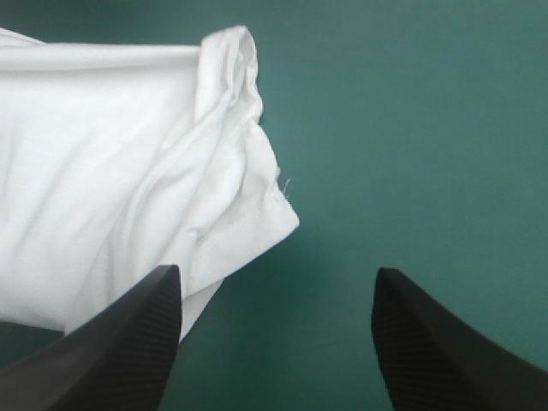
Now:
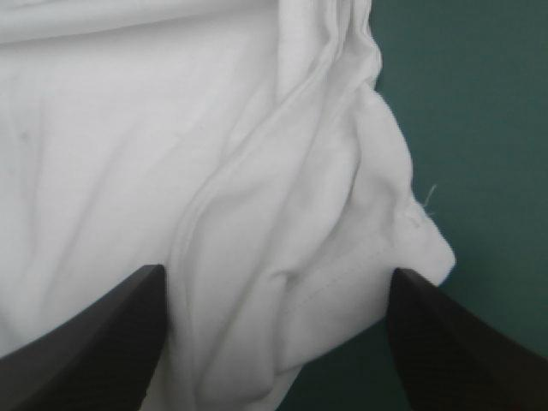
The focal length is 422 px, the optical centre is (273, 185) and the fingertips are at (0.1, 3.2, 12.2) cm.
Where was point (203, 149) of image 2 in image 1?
[139, 151]
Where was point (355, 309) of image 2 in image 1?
[239, 252]
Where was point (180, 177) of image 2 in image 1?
[121, 170]
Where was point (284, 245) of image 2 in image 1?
[196, 211]
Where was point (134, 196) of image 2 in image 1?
[84, 182]
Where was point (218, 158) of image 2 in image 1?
[151, 160]
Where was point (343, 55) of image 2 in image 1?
[238, 101]
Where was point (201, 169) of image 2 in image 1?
[138, 167]
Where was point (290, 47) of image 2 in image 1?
[203, 91]
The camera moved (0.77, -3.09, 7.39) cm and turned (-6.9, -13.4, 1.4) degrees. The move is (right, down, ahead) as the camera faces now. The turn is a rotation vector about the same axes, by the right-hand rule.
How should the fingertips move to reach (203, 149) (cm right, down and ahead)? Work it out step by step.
In image 1: (139, 151)
Lens distortion: small
Without the rotation = (139, 151) rotated by (6.9, 13.4, -1.4) degrees = (239, 104)
Disparity in y = 104 - 149 = -45 px
Pixels from centre = 104 - 185 = -81 px
Depth = (focal length × move down - pixels from centre × move ahead) / disparity = (422 × (-3.09) - (-81) × 7.39) / (-45) = (-1303.98 - (-598.59)) / (-45) = -705.39 / (-45) = 15.7 cm
Right of the camera = (x - centre x) × depth / focal length = (203 - 273) × 15.7 / 422 = -2.6 cm
Down from the camera = (y - centre y) × depth / focal length = (149 - 185) × 15.7 / 422 = -1.3 cm
Offset = (right, down, depth) - fingertips = (-2.6, -1.3, 15.7) - (0.1, 3.2, 12.2) = (-2.7, -4.5, 3.5) cm
If I closed now, would that point be between the fingertips? no
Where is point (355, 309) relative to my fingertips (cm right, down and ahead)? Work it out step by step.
In image 1: (239, 252)
Lens distortion: small
Without the rotation = (239, 252) rotated by (6.9, 13.4, -1.4) degrees = (339, 200)
Disparity in y = 200 - 309 = -109 px
Pixels from centre = 200 - 185 = 15 px
Depth = (focal length × move down - pixels from centre × move ahead) / disparity = (422 × (-3.09) - 15 × 7.39) / (-109) = (-1303.98 - 110.85) / (-109) = -1414.83 / (-109) = 13.0 cm
Right of the camera = (x - centre x) × depth / focal length = (355 - 273) × 13.0 / 422 = 2.5 cm
Down from the camera = (y - centre y) × depth / focal length = (309 - 185) × 13.0 / 422 = 3.8 cm
Offset = (right, down, depth) - fingertips = (2.5, 3.8, 13.0) - (0.1, 3.2, 12.2) = (2.4, 0.6, 0.8) cm
If I closed now, would that point be between the fingertips? maybe
